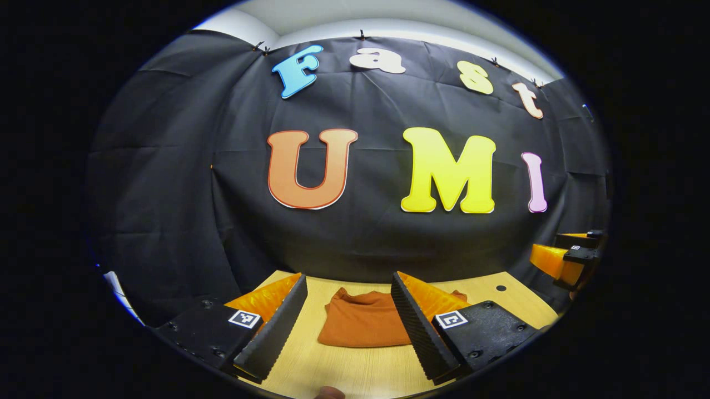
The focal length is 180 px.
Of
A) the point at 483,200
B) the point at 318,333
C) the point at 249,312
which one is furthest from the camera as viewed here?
the point at 483,200

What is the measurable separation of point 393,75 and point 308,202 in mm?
636

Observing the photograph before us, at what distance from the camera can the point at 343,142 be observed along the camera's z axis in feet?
1.779

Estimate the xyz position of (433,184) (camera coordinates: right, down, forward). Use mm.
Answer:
(251, -54, 524)

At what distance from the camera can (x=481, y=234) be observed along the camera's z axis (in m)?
0.516

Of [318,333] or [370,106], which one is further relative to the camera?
[370,106]

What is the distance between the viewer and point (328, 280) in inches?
25.94

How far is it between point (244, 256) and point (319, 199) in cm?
47.0

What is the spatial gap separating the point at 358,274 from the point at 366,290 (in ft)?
0.275

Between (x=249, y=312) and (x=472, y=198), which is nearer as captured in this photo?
(x=249, y=312)

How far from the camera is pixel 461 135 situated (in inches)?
19.99

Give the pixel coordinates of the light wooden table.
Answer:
(344, 369)

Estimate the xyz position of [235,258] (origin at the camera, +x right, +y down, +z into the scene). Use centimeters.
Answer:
(-52.2, 28.6, 60.7)

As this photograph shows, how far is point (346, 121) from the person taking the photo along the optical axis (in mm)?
544

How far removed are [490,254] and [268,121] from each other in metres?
1.068

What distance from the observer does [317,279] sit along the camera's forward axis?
66.6cm

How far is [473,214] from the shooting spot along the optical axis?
51.7 cm

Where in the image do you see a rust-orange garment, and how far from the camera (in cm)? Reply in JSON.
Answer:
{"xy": [361, 320], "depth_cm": 43.3}

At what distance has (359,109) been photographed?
1.766 ft
